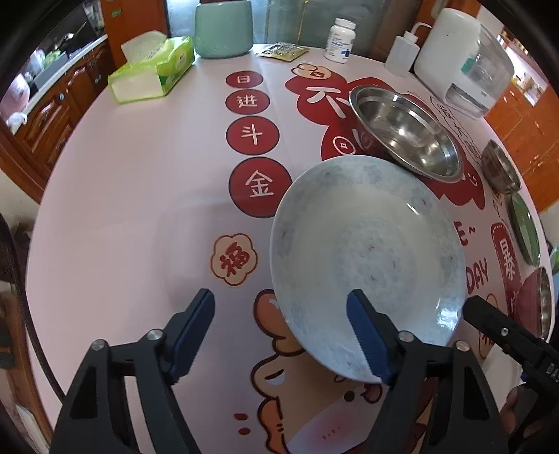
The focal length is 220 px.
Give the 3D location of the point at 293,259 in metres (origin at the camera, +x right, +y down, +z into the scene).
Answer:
(0.011, 0.016, 0.147)

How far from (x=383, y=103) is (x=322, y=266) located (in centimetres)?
21.8

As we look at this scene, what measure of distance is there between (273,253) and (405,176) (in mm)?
143

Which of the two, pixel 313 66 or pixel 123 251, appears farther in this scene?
pixel 313 66

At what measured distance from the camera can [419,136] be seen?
0.700ft

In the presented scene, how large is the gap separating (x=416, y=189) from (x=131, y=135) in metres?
0.322

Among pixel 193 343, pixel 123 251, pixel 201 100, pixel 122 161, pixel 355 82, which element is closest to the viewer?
pixel 193 343

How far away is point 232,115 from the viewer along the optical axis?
21.7 cm

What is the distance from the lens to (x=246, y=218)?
0.171 metres

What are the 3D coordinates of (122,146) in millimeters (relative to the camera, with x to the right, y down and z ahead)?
(-186, -108, 190)

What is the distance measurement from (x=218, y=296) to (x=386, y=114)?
27.4cm

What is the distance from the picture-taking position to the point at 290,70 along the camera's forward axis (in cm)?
27.6

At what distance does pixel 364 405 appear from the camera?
4.82 inches

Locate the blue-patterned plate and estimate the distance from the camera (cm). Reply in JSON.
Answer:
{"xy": [366, 252], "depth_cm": 16.3}

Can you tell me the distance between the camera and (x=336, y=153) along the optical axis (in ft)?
0.683

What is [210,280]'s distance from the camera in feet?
0.492

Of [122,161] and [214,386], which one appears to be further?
[122,161]

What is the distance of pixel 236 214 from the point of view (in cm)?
17.1
